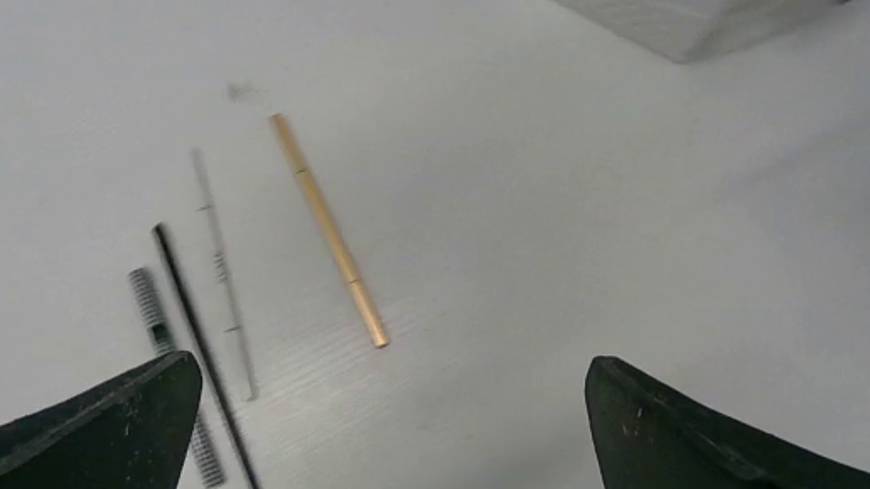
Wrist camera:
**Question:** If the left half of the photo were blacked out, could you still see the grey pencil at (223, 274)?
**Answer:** No.

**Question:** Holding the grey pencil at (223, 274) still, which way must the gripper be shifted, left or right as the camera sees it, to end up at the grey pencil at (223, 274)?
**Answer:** Left.

